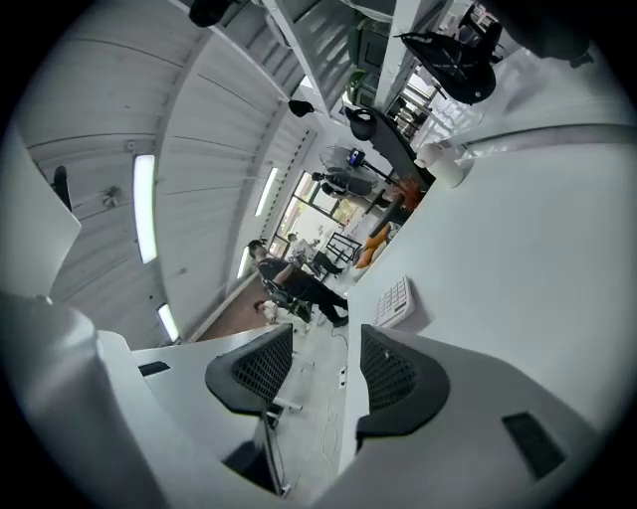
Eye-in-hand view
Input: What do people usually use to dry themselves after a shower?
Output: A towel
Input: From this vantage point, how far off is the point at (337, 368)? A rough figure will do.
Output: 1.5 m
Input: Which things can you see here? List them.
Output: There are white desks, a white keypad device, a white bottle, a fan, ceiling lights, a dark bag and some people.
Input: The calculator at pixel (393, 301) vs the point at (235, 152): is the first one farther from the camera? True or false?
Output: false
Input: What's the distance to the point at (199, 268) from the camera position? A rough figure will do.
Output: 2.8 m
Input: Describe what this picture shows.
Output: It is a tilted fisheye view of an indoor workspace, with a gripper in the foreground and people further back in the room.
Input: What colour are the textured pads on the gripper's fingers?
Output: Black
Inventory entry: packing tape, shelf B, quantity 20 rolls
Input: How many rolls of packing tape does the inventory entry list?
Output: 20 rolls
